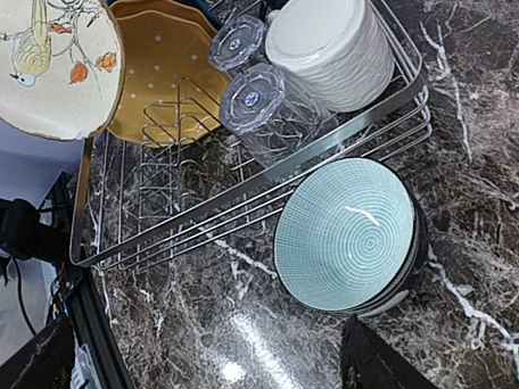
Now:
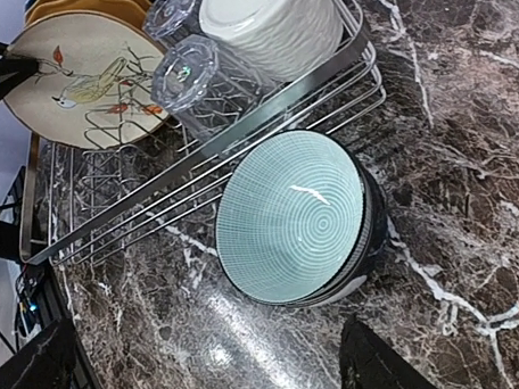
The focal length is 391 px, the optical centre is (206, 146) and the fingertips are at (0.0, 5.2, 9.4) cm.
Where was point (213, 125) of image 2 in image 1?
[272, 146]
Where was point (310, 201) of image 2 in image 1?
[360, 222]
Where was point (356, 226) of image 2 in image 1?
[403, 246]
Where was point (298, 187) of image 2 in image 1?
[351, 208]
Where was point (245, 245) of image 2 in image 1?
[299, 258]
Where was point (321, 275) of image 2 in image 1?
[367, 290]
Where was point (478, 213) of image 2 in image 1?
[508, 240]
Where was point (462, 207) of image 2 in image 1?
[494, 234]
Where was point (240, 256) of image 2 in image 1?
[295, 269]
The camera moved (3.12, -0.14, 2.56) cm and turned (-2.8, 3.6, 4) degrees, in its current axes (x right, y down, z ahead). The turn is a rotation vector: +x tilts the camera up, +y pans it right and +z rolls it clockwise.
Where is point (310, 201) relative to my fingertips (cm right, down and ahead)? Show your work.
Same point in image 1: (360, 222)
Lens distortion: too large to triangulate
Depth ≈ 27.0 cm
Right of the camera ≈ 7.4 cm
Down from the camera ≈ 3.9 cm
From the fingertips = (right, down, depth) − fingertips = (7.4, 3.9, 27.0) − (0.0, 5.2, 9.4) = (7.4, -1.3, 17.6) cm
Between the fingers? no
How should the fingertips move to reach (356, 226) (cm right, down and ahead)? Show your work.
Same point in image 1: (403, 246)
Lens distortion: too large to triangulate
Depth ≈ 19.7 cm
Right of the camera ≈ 8.1 cm
Down from the camera ≈ 4.3 cm
From the fingertips = (right, down, depth) − fingertips = (8.1, 4.3, 19.7) − (0.0, 5.2, 9.4) = (8.1, -0.9, 10.3) cm
Between the fingers? no
